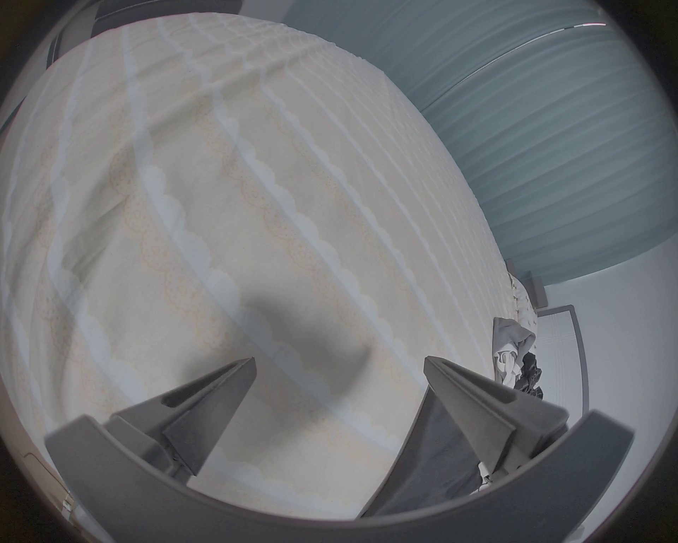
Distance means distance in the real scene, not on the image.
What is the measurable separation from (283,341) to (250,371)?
3.1cm

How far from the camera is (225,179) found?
4.40 inches

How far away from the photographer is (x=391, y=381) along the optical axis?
5.94 inches

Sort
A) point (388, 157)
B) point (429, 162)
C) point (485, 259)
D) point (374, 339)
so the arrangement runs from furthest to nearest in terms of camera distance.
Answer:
point (485, 259) > point (429, 162) > point (388, 157) > point (374, 339)

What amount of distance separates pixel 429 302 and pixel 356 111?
0.33 meters

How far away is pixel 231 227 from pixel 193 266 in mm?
35

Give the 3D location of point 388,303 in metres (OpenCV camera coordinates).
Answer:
(0.050, 0.032, 0.172)

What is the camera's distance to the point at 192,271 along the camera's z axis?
0.09 m

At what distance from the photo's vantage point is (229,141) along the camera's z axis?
11.7 centimetres

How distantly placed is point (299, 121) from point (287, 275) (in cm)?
17.5

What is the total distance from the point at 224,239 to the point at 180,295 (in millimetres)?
43

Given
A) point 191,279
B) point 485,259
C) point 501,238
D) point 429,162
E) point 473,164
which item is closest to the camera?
point 191,279

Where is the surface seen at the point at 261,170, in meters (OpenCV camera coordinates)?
(-0.061, -0.081, 0.130)

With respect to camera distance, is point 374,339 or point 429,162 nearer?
point 374,339

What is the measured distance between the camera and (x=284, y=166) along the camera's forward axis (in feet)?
0.47

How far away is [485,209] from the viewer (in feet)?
3.50

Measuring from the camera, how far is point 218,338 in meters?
0.09

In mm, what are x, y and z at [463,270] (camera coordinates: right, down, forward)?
(258, -2, 330)

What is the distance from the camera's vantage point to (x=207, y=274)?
9.4 centimetres

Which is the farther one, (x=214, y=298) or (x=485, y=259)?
(x=485, y=259)

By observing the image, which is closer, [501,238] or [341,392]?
[341,392]

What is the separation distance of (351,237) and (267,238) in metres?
0.08

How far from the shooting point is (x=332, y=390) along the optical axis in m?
0.12
